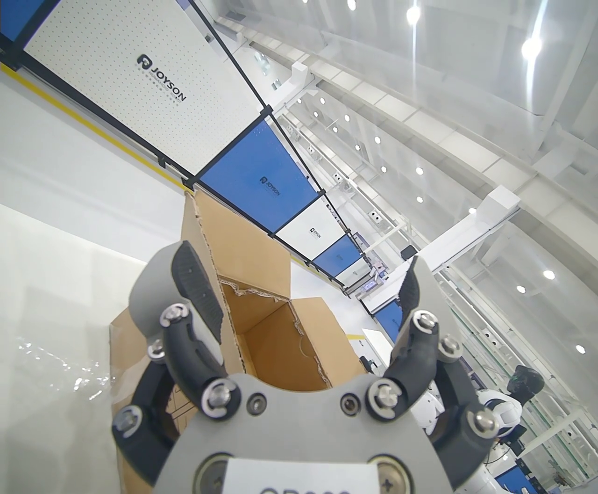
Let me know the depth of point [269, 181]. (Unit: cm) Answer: 275.6
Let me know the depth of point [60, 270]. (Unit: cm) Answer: 30.6
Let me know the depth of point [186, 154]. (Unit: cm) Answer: 211.6
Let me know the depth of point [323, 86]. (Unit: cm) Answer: 783.7
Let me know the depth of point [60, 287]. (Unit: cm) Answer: 29.2
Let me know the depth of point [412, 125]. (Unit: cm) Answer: 600.5
